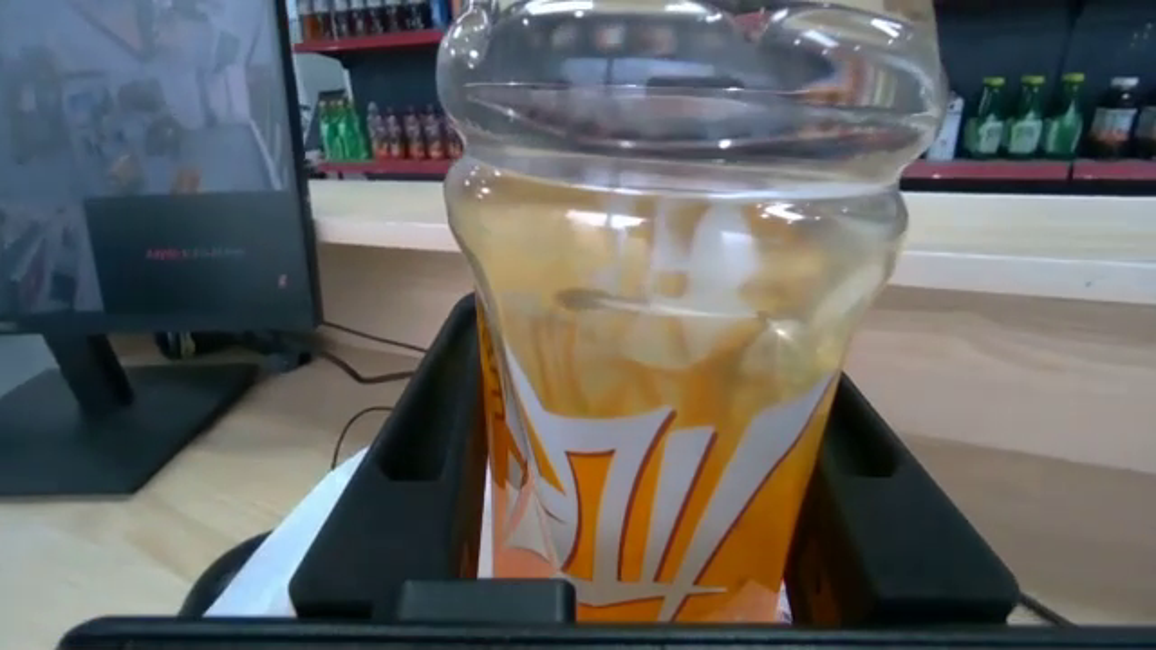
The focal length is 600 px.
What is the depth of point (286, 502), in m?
0.408
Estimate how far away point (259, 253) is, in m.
0.422
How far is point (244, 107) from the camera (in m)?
0.405
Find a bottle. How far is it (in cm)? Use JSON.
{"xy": [1109, 134], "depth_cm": 136.6}
